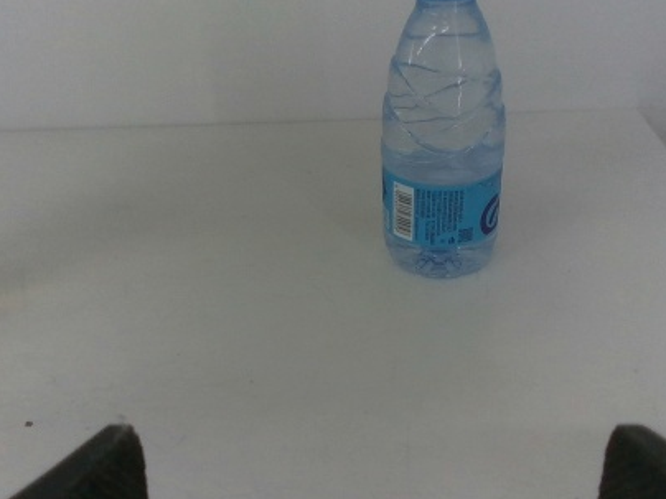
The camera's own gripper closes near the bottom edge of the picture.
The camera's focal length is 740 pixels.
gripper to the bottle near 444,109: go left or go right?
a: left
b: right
b
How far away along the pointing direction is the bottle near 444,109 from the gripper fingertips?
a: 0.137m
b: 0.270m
b
